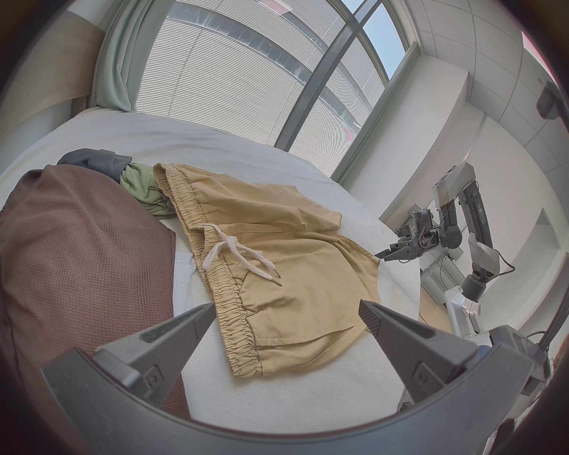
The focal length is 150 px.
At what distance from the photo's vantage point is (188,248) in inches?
7.23

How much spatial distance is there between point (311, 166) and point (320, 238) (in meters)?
1.266

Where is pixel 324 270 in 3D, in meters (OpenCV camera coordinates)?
(0.079, 0.083, 0.288)

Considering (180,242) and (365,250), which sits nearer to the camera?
(180,242)

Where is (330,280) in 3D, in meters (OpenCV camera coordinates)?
(0.085, 0.096, 0.270)

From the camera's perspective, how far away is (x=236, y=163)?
1.686 feet

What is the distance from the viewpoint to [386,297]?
32.1 cm

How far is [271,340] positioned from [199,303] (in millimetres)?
89

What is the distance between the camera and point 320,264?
0.980 ft

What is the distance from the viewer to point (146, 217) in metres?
0.160

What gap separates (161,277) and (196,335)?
10.0cm

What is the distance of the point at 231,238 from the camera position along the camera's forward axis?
188 millimetres

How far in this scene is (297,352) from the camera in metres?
0.136

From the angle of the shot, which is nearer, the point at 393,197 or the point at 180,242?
the point at 180,242

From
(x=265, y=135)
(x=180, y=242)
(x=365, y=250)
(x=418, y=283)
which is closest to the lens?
(x=180, y=242)

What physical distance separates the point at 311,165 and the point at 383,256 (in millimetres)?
1226

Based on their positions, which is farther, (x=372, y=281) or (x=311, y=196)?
(x=311, y=196)

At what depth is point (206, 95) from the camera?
789mm

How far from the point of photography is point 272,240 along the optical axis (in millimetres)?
271

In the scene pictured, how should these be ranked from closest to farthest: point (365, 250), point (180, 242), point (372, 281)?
point (180, 242)
point (372, 281)
point (365, 250)

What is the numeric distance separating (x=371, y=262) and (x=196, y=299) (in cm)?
42.2

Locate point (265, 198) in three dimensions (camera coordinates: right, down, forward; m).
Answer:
(-0.045, -0.070, 0.362)

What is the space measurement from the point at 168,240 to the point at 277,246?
0.172m
